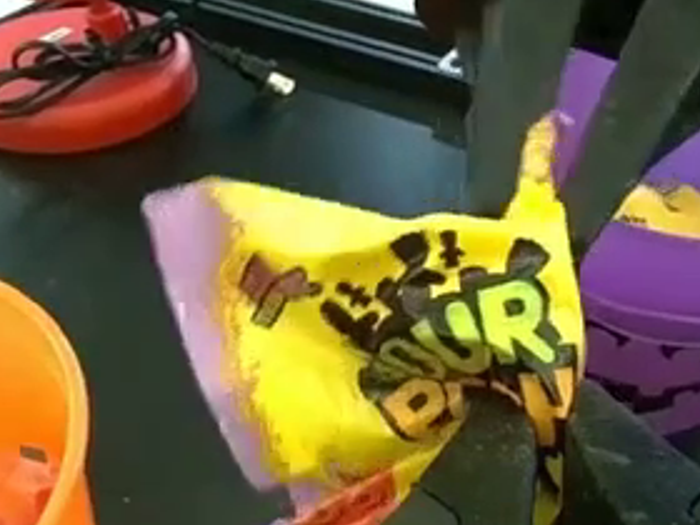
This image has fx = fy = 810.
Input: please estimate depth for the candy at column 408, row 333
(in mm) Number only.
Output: 106
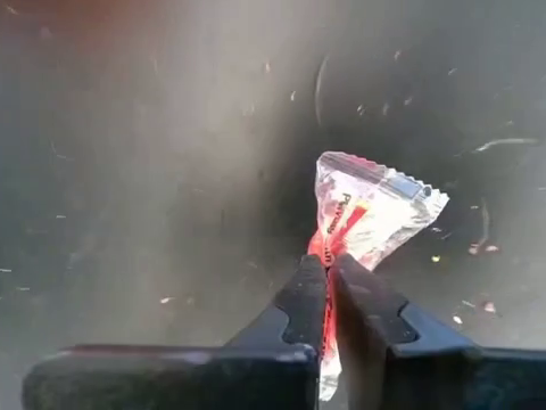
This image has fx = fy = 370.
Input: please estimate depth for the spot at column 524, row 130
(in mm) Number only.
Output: 114
